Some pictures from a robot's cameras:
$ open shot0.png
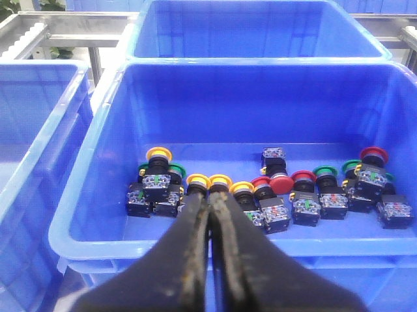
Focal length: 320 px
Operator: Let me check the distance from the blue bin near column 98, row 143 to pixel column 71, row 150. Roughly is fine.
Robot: Approx. 0.07 m.
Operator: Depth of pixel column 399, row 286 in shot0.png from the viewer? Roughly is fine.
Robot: Approx. 0.30 m.
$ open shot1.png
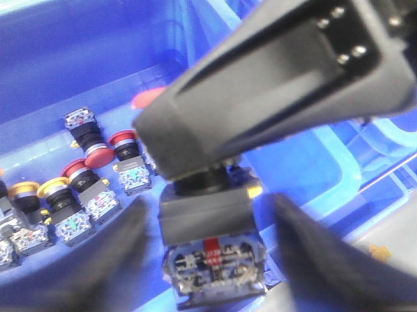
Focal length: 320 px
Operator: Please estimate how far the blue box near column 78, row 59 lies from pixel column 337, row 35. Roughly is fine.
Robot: Approx. 0.38 m.
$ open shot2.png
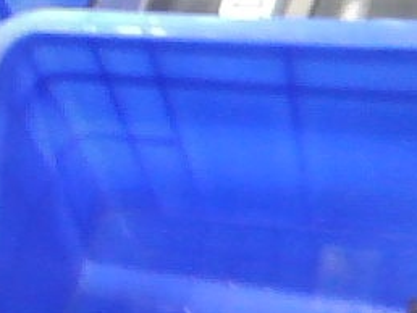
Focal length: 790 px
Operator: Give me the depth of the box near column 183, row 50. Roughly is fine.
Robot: Approx. 0.36 m.
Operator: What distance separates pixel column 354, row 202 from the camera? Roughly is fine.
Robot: Approx. 0.43 m.
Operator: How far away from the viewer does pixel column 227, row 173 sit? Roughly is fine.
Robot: Approx. 0.44 m.
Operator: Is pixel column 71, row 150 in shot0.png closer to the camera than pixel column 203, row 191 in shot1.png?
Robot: No.
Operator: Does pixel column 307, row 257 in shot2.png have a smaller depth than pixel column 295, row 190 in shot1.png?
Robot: No.
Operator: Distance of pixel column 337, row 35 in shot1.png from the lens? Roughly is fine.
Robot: Approx. 0.09 m.
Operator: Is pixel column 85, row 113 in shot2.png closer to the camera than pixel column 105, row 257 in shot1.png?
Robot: No.
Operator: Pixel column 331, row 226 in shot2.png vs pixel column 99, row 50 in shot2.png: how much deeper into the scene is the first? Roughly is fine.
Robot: Approx. 0.09 m.
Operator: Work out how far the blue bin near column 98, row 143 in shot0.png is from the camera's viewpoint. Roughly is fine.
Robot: Approx. 0.35 m.
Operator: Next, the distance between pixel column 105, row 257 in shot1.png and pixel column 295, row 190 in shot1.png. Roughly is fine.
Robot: Approx. 0.30 m.
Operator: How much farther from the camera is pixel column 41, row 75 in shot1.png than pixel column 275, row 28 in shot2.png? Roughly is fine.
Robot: 0.05 m.
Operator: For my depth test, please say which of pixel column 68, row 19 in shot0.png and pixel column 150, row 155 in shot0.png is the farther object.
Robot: Pixel column 68, row 19 in shot0.png.
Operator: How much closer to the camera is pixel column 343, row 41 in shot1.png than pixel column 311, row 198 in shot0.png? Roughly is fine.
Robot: 0.37 m.
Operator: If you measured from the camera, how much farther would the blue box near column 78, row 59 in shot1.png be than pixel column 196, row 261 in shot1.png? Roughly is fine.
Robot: Approx. 0.29 m.
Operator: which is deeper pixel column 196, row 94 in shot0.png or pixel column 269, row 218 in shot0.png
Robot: Pixel column 196, row 94 in shot0.png.
